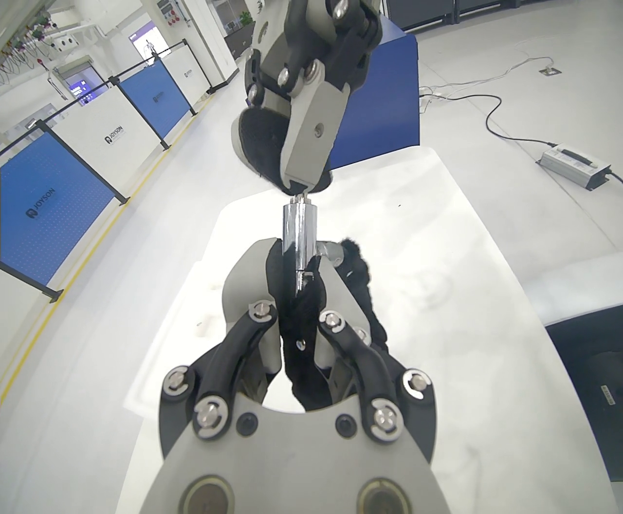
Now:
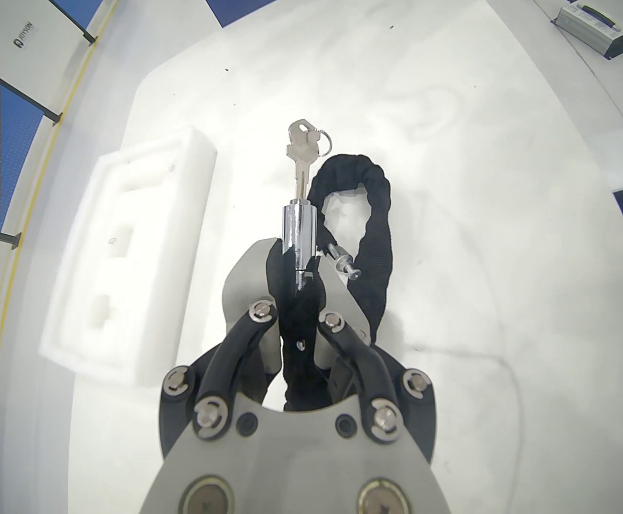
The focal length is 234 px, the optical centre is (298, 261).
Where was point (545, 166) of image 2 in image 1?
[494, 308]
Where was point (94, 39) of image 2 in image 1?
[168, 146]
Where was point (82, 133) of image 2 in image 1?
[144, 216]
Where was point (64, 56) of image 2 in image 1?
[142, 155]
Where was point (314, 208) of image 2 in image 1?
moved
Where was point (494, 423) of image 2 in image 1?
[467, 481]
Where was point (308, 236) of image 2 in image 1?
moved
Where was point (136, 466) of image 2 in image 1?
hidden
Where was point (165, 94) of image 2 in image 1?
[241, 221]
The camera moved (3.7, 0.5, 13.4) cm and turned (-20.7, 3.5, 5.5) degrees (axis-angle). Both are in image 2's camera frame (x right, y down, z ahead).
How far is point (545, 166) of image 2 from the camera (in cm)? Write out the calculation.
In image 1: (494, 308)
Lens distortion: too large to triangulate
Depth ~ 17.3 cm
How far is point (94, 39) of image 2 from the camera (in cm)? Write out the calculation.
In image 1: (168, 146)
Lens distortion: too large to triangulate
Depth ~ 273.4 cm
